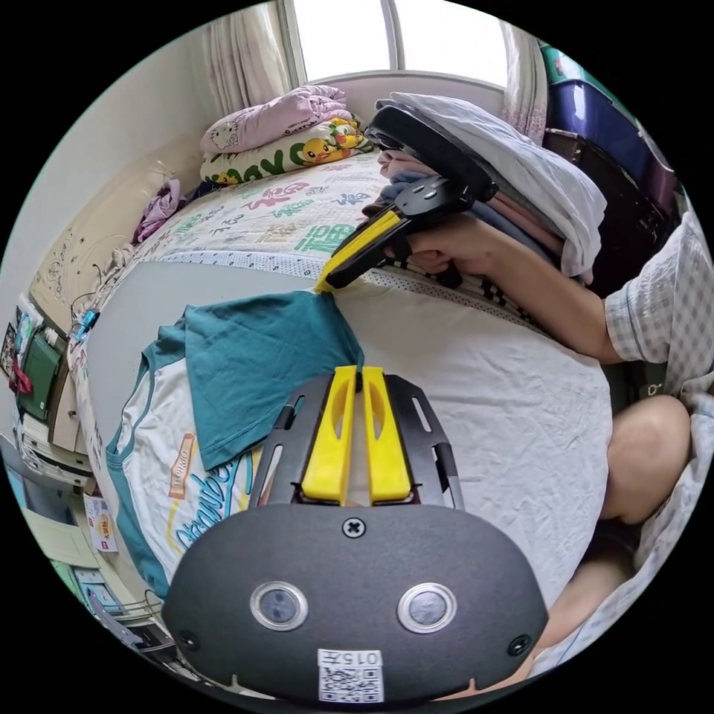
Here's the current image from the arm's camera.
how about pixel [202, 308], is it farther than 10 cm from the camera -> Yes.
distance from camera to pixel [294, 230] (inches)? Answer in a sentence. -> Pixel [294, 230] appears at a camera distance of 15 in.
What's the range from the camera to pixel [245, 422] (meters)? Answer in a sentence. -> Relative to the camera, pixel [245, 422] sits at a depth of 0.20 m.
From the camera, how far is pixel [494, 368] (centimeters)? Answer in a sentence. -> Measured from the camera, pixel [494, 368] is 20 cm away.
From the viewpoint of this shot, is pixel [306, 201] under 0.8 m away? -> Yes.
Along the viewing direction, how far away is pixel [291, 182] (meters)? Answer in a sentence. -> The camera is separated from pixel [291, 182] by 0.60 m.
